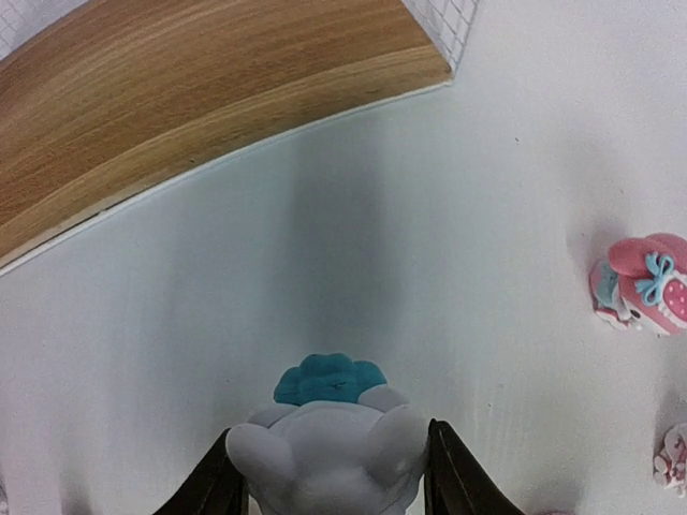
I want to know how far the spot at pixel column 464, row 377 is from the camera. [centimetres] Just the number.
14.0
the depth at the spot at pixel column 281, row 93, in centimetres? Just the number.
15.7
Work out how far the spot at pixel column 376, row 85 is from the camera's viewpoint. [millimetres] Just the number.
157
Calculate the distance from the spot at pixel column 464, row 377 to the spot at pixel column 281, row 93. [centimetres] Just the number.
14.7
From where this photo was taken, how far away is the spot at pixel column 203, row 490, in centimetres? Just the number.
6.3
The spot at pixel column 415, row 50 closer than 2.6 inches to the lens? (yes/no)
no
